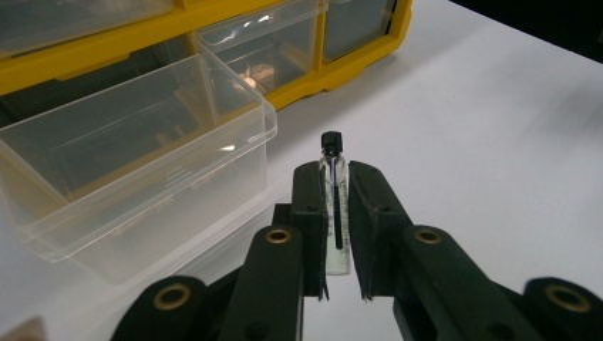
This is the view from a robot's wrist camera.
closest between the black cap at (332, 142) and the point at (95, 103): black cap at (332, 142)
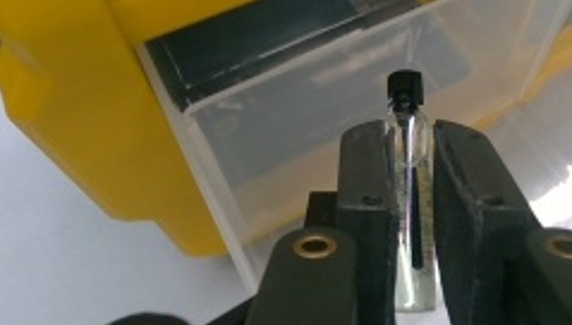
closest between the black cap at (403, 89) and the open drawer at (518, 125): black cap
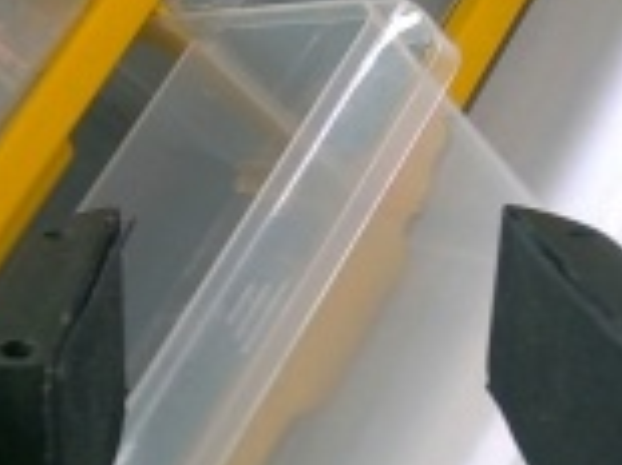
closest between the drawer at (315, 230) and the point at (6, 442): point at (6, 442)
